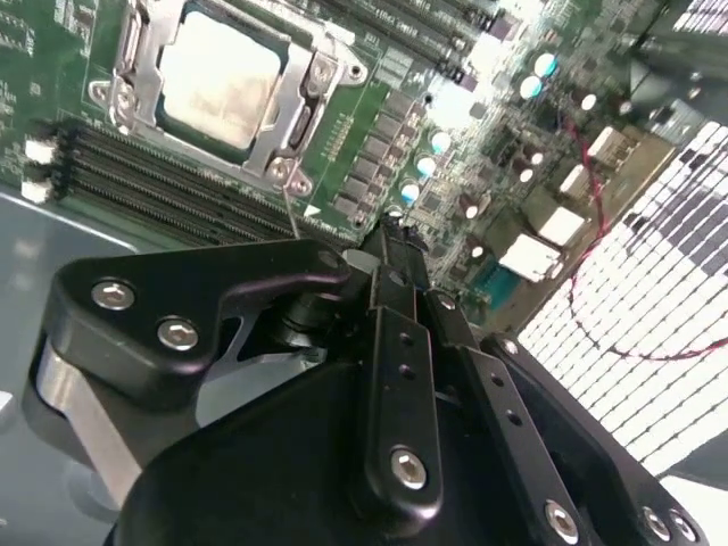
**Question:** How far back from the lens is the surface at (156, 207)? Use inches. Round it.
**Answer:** 9 inches

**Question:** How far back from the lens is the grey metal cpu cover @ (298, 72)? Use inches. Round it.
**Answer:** 7 inches

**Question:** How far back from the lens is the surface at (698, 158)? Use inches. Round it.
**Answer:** 6 inches

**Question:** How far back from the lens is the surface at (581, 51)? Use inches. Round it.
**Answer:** 7 inches

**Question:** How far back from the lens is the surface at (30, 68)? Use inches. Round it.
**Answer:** 7 inches

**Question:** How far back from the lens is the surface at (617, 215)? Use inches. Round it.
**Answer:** 7 inches

